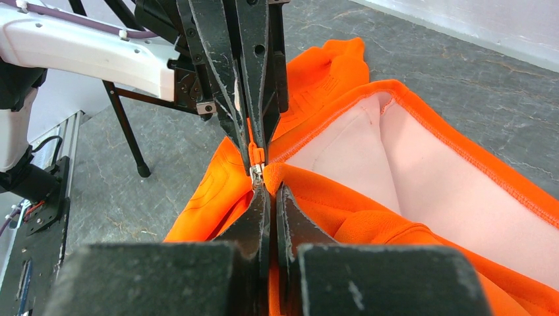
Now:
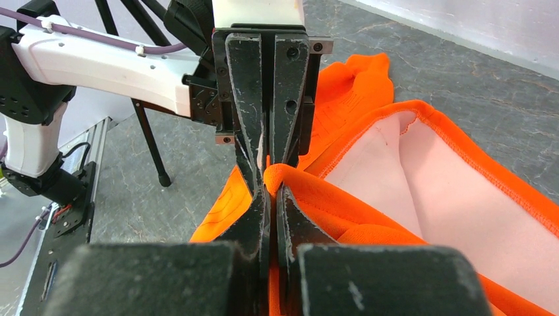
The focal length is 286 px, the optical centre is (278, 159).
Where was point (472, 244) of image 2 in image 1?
[444, 213]
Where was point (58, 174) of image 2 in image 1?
[28, 168]
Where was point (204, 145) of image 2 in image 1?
[183, 134]
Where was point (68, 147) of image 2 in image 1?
[37, 142]
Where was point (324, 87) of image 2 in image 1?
[302, 72]
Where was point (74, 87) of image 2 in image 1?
[45, 72]
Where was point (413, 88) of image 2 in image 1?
[388, 71]
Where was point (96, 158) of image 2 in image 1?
[69, 153]
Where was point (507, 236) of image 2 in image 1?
[475, 203]
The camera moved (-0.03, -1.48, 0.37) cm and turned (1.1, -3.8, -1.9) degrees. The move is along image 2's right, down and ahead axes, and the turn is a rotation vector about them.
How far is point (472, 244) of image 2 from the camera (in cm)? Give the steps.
Same point in image 1: (444, 213)
Lens distortion: small
With the camera's turn undone = (444, 213) rotated by (-1.1, 3.8, 1.9) degrees = (469, 227)
Disparity in y = 227 - 244 = -17 px
Pixels from centre = 227 - 159 = 68 px
Depth = (focal length × move down - pixels from centre × move ahead) / disparity = (286 × (-1.48) - 68 × 0.37) / (-17) = (-423.28 - 25.16) / (-17) = -448.44 / (-17) = 26.4 cm
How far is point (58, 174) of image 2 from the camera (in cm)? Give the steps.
Same point in image 1: (28, 168)
Lens distortion: small
With the camera's turn undone = (28, 168) rotated by (-1.1, 3.8, 1.9) degrees = (59, 165)
Disparity in y = 165 - 174 = -9 px, too small to triangulate
Depth ≈ 56.3 cm
